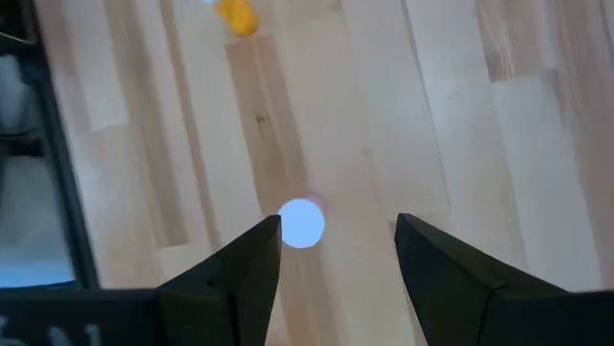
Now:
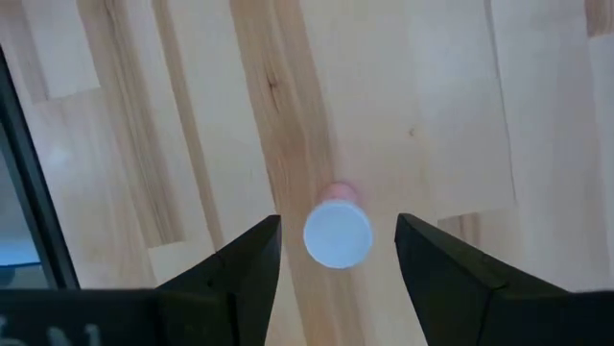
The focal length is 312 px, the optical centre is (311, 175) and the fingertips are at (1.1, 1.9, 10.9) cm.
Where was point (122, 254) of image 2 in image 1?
[137, 254]
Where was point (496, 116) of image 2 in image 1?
[428, 140]
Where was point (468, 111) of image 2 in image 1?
[407, 137]
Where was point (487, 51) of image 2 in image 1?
[419, 92]
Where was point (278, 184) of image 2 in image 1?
[263, 194]
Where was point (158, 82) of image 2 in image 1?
[173, 120]
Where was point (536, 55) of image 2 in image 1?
[456, 94]
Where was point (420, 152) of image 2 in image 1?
[371, 167]
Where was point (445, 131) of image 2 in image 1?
[390, 151]
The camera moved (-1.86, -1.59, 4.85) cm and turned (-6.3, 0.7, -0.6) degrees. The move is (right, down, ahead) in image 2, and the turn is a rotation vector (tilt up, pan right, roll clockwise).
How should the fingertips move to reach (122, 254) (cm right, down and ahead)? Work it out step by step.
Same point in image 1: (137, 254)
Lens distortion: small
Without the rotation = (137, 254) rotated by (6.3, -0.7, 0.6) degrees = (135, 217)
Disparity in y = 217 - 254 = -37 px
Pixels from centre = 217 - 175 = 42 px
Depth = (focal length * move down - pixels from centre * move ahead) / disparity = (312 * (-1.59) - 42 * 4.85) / (-37) = (-496.08 - 203.7) / (-37) = -699.78 / (-37) = 18.9 cm
Right of the camera: about -11.6 cm
Down from the camera: about 4.8 cm
Offset = (right, down, depth) - fingertips = (-11.6, 4.8, 18.9) - (1.1, 1.9, 10.9) = (-12.7, 2.9, 8.0) cm
Would the fingertips close on that exact spot? no
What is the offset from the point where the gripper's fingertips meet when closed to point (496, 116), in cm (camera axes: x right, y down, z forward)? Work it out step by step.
Same point in image 1: (428, 140)
Lens distortion: small
Without the rotation = (428, 140) rotated by (6.3, -0.7, 0.6) degrees = (426, 106)
Disparity in x = 426 - 496 = -70 px
Pixels from centre = 426 - 311 = 115 px
Depth = (focal length * move right - pixels from centre * move ahead) / disparity = (312 * (-1.86) - 115 * 4.85) / (-70) = (-580.32 - 557.75) / (-70) = -1138.07 / (-70) = 16.3 cm
Right of the camera = (x - centre x) * depth / focal length = (496 - 311) * 16.3 / 312 = 9.7 cm
Down from the camera = (y - centre y) * depth / focal length = (116 - 175) * 16.3 / 312 = -3.1 cm
Offset = (right, down, depth) - fingertips = (9.7, -3.1, 16.3) - (1.1, 1.9, 10.9) = (8.6, -5.0, 5.4) cm
Would the fingertips close on that exact spot? no
